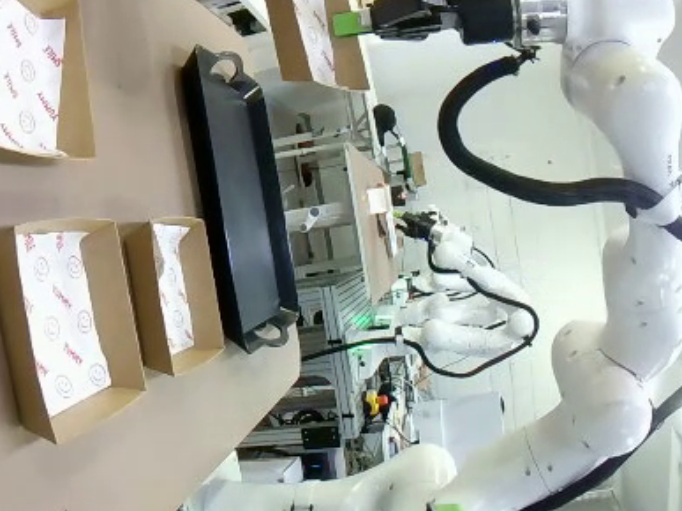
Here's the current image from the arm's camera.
sensor-to-spot at (x=635, y=150) distance = 0.56 m
closer to camera (the spot at (x=409, y=406) vs the spot at (x=303, y=32)) = the spot at (x=303, y=32)
range to the spot at (x=314, y=261) = 2.95 m
the spot at (x=312, y=261) z distance from camera = 2.96 m
